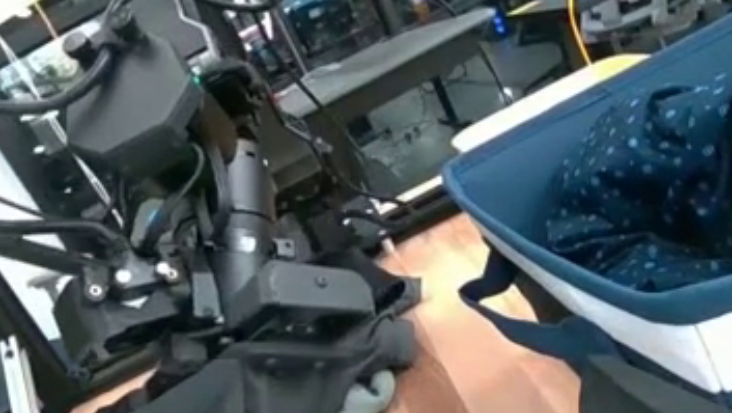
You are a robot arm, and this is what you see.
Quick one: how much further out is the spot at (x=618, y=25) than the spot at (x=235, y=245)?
In this image, the spot at (x=618, y=25) is behind the spot at (x=235, y=245) by roughly 2.489 m.

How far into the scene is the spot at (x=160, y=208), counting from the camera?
The spot at (x=160, y=208) has a depth from the camera of 0.311 m.

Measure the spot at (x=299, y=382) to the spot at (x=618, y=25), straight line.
The straight-line distance between the spot at (x=299, y=382) and the spot at (x=618, y=25) is 2.831 m.

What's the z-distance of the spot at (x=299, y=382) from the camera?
The spot at (x=299, y=382) is at a depth of 0.296 m.

